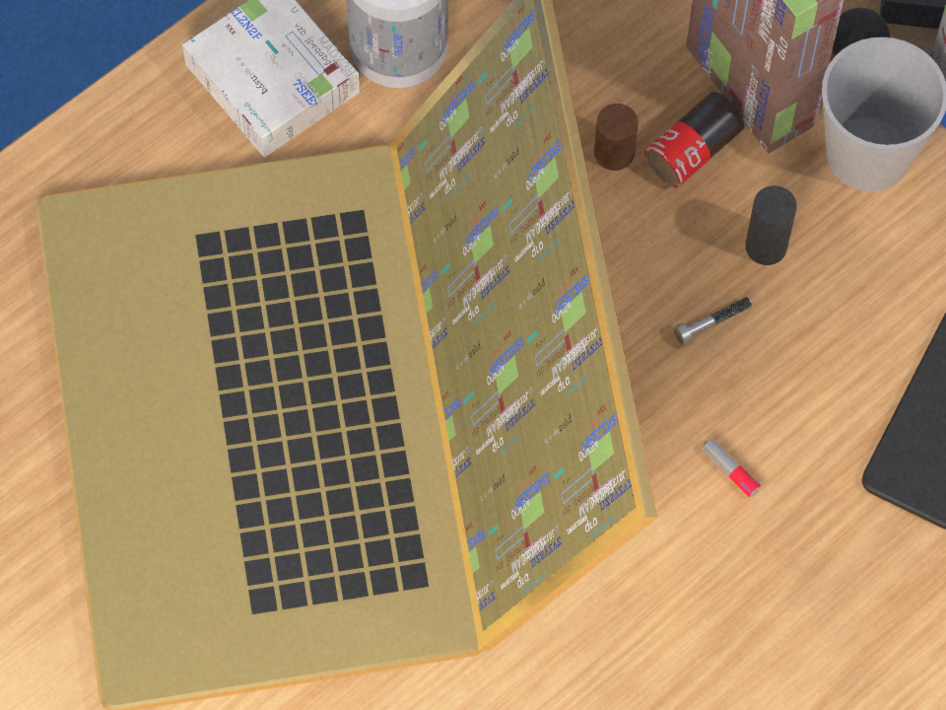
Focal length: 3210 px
Question: Find the depth of the laptop at (x=346, y=393). (in meters) Answer in JSON.
Answer: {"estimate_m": 2.04}

Question: From where this photo was taken, how far away is the battery at (x=694, y=139)? (in meters) Answer in JSON.
Answer: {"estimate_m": 2.09}

Question: Find the depth of pixel (x=859, y=606). (in meters) Answer in JSON.
Answer: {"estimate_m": 2.00}

